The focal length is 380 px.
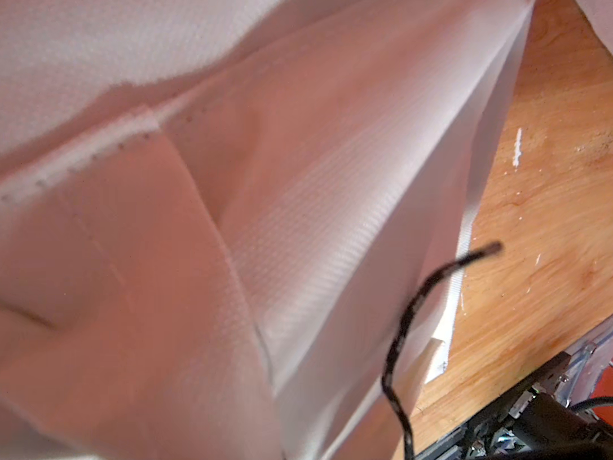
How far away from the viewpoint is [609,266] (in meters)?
0.514

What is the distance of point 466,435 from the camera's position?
0.473m

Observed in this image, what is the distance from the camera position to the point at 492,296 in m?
0.359

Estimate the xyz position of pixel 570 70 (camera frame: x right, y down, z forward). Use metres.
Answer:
(0.176, -0.100, 0.290)

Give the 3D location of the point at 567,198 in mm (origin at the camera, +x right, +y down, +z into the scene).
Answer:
(223, -24, 369)

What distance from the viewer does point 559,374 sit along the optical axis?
22.07 inches

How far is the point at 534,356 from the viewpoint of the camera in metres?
0.490

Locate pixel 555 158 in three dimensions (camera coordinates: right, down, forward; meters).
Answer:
(0.189, -0.051, 0.328)

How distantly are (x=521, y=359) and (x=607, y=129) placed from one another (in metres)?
0.244

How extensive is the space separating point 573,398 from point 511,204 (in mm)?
545

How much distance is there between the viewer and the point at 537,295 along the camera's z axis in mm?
419

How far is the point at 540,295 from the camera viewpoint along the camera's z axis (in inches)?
16.69

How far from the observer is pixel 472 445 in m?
0.475

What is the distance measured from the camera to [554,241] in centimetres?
39.0

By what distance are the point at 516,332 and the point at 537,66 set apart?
0.867ft

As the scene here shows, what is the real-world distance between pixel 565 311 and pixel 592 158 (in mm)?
202
